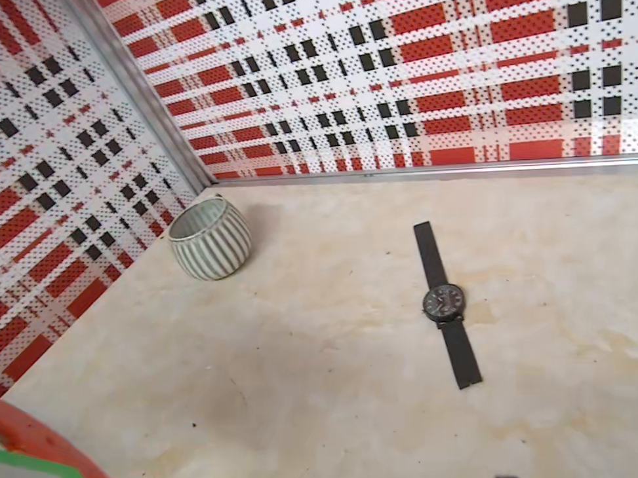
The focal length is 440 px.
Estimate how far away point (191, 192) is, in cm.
89.4
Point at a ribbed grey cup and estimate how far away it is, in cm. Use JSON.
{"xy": [211, 241], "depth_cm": 55.9}
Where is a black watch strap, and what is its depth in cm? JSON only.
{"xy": [456, 334], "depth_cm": 39.9}
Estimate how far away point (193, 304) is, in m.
0.586
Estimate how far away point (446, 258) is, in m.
0.474
